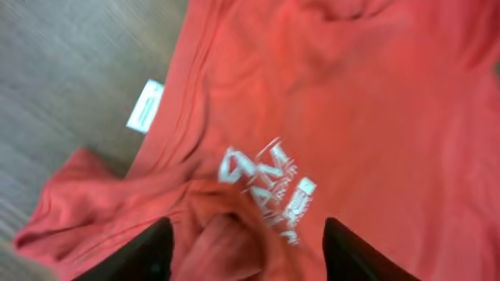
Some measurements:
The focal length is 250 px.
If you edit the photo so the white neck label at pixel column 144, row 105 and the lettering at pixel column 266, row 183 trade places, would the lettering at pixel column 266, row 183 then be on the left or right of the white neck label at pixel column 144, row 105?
left
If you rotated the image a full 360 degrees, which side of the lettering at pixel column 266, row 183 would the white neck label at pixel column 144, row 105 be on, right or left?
left
